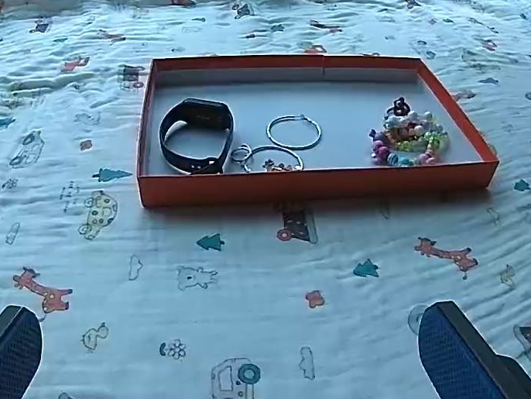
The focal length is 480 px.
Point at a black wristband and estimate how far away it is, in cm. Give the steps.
Location: (211, 116)
Endpoints: (159, 130), (231, 142)
Span in pixels = sqrt((231 - 159)^2 + (142 - 130)^2) = 73 px
Physical span: about 6.5 cm
Distance = focal length * physical span / span in pixels = 480 * 6.5 / 73 = 42.7 cm
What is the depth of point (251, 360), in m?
0.261
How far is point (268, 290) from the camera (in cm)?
30.1
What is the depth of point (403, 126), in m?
0.420
